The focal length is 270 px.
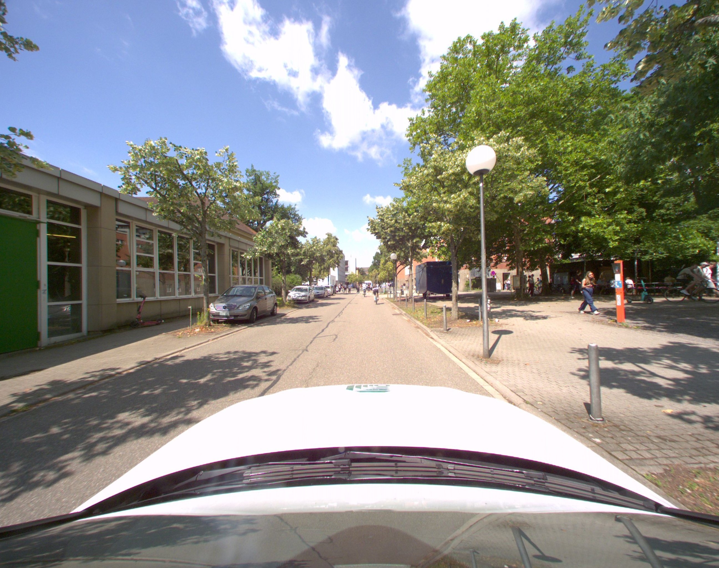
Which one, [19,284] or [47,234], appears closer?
[19,284]

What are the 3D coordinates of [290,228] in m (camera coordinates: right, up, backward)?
(-5.04, 3.66, -18.42)

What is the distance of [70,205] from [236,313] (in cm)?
584

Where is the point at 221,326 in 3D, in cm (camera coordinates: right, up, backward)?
(-526, -159, -991)

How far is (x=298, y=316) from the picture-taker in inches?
540

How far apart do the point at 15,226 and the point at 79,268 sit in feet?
6.85

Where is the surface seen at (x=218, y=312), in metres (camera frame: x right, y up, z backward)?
(-5.73, -1.19, -10.58)

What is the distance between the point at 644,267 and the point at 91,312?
34885 millimetres

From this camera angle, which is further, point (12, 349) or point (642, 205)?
point (642, 205)

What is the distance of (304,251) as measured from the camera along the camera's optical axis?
86.4 ft

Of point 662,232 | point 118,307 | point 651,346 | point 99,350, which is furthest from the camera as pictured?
point 662,232

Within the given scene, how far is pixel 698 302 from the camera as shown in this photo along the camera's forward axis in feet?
39.5

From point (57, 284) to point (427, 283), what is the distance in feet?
63.3

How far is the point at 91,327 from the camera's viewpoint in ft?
28.5

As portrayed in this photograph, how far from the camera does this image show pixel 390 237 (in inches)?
698

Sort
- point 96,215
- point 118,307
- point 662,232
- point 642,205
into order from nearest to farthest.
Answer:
1. point 96,215
2. point 118,307
3. point 662,232
4. point 642,205

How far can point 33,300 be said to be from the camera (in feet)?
24.0

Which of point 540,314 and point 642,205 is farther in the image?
point 642,205

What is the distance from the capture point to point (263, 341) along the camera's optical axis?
741cm

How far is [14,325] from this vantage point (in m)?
6.92

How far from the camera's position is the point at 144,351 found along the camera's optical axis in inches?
257

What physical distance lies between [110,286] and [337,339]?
317 inches

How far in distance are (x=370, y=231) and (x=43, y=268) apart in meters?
14.8
